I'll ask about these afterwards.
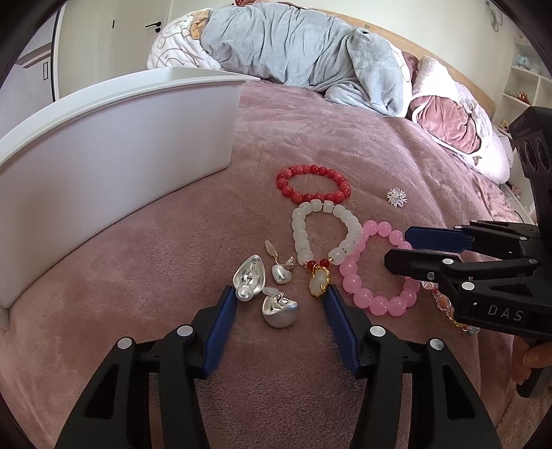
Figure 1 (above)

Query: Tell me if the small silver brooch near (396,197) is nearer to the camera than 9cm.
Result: No.
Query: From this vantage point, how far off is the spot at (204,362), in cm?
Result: 6.3cm.
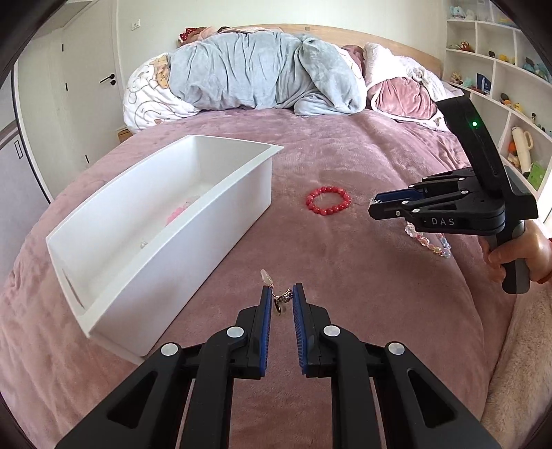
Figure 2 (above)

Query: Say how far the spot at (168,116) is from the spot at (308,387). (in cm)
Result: 100.9cm.
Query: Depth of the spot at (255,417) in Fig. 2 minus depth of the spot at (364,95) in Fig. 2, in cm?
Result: -51.1cm.
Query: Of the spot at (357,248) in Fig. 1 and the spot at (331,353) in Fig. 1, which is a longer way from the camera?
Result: The spot at (357,248) in Fig. 1.
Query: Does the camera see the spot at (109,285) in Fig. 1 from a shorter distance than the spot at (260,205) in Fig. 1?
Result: Yes.
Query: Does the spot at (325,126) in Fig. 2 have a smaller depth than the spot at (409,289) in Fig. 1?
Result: No.
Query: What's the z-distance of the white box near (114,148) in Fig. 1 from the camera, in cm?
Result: 9.4cm.
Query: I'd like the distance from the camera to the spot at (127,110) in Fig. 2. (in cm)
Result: 63.2cm.
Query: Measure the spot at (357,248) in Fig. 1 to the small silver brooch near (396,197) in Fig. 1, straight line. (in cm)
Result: 9.3cm.
